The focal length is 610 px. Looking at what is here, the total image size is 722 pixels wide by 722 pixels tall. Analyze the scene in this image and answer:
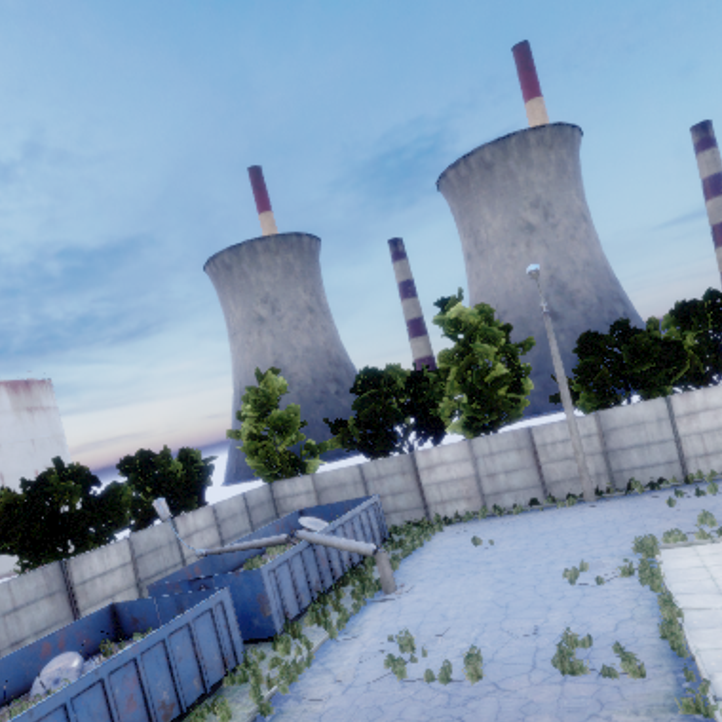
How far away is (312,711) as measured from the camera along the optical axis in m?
12.2

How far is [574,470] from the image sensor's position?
2816cm

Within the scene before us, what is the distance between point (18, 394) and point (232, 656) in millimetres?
48323

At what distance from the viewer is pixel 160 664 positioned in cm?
1288

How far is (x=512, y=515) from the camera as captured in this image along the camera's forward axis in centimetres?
2767

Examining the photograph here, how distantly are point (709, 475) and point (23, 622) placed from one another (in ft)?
86.0

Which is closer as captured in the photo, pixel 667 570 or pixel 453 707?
pixel 453 707

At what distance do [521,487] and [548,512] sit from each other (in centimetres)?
241

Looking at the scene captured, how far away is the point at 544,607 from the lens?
15.5m

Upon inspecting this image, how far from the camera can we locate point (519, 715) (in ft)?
34.2

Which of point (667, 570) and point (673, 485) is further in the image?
point (673, 485)

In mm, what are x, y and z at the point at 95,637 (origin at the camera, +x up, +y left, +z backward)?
(-8124, 7750, -16373)

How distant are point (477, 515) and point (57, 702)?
2137 centimetres

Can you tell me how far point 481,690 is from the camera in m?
11.7

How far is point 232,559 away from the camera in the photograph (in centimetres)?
2344

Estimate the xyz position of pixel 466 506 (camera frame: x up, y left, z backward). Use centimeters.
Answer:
(-742, -519, -2981)

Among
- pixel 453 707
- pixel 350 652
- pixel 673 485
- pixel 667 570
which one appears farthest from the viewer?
pixel 673 485

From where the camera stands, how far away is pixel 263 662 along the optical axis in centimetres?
1584

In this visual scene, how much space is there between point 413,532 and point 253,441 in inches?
438

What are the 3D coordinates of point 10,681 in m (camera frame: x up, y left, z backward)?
(-8.00, 8.73, -13.67)

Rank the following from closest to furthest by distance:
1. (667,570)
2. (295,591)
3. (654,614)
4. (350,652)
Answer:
(654,614) < (350,652) < (667,570) < (295,591)

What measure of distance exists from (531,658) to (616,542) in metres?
8.61
